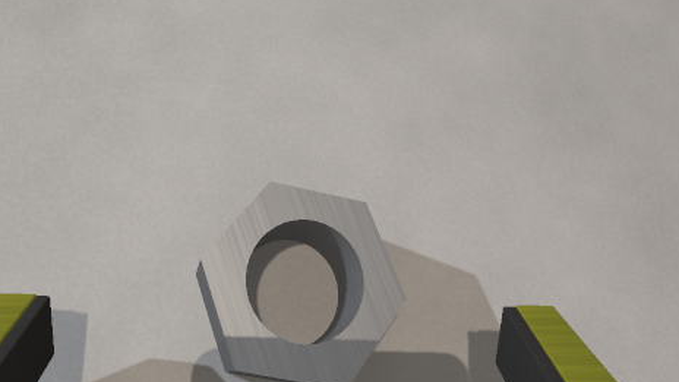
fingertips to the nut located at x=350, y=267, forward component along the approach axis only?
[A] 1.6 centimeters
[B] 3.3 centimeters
[A] 1.6 centimeters
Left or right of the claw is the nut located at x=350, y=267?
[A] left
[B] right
[B] right
